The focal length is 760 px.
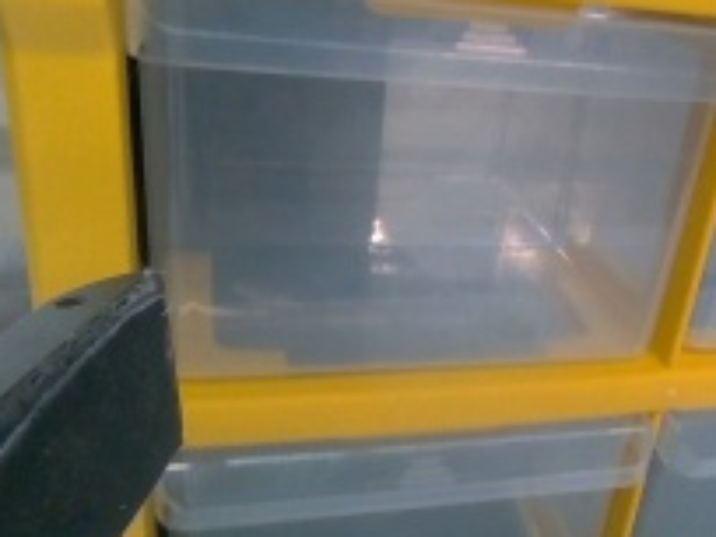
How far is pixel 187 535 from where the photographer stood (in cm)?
18.8

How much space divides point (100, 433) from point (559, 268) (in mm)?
114

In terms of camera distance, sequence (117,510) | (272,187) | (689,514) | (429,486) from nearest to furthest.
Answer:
(117,510), (272,187), (429,486), (689,514)

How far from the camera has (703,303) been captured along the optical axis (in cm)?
17.7

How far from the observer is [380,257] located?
158 millimetres

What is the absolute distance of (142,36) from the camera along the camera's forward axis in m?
0.123

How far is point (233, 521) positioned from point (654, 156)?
11.9 cm

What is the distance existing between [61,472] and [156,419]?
1.8cm

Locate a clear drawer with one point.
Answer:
(429, 177)

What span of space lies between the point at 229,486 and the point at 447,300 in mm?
60

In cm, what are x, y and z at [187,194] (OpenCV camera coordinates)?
(-3.0, -1.4, 14.6)

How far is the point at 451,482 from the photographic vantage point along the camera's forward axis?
0.577ft

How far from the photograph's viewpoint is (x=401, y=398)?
167 millimetres

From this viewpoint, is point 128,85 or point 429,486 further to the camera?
point 429,486

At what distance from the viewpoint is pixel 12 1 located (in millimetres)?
119

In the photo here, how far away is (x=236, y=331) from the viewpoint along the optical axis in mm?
161

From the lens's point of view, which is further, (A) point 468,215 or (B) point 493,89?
(A) point 468,215

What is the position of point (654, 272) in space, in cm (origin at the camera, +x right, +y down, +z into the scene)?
(7.0, 0.1, 17.0)
